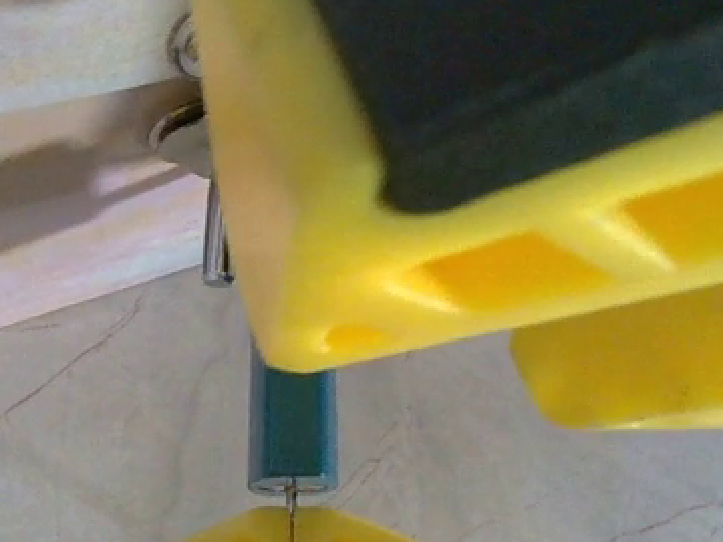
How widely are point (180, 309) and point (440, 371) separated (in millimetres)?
55

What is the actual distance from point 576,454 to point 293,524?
98 mm

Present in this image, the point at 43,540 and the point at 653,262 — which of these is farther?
the point at 43,540

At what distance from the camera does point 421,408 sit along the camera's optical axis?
0.16 meters

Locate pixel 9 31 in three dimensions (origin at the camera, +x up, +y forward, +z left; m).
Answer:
(0.026, 0.081, 0.038)

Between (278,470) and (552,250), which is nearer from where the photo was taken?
(552,250)

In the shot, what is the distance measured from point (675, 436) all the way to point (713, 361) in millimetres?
101

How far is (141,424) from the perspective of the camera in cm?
14.3

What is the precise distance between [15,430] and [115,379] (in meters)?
0.02

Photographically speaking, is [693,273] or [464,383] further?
[464,383]

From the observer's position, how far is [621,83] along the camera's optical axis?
39mm

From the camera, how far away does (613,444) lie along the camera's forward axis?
0.17 meters

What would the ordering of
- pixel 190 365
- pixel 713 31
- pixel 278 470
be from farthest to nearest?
pixel 190 365 > pixel 278 470 > pixel 713 31

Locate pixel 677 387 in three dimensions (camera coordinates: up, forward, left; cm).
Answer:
(-1.2, 8.7, -3.3)

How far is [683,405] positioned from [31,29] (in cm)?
8.1

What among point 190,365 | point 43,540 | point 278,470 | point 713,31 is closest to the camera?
point 713,31

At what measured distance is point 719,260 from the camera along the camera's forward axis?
0.04 m

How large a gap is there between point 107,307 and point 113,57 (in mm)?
69

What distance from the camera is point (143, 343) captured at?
150mm

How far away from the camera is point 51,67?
89 millimetres

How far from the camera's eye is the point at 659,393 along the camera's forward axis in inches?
3.50

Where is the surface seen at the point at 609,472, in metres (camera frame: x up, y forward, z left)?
(-0.041, 0.168, -0.050)

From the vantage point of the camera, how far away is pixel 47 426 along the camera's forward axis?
0.14 m
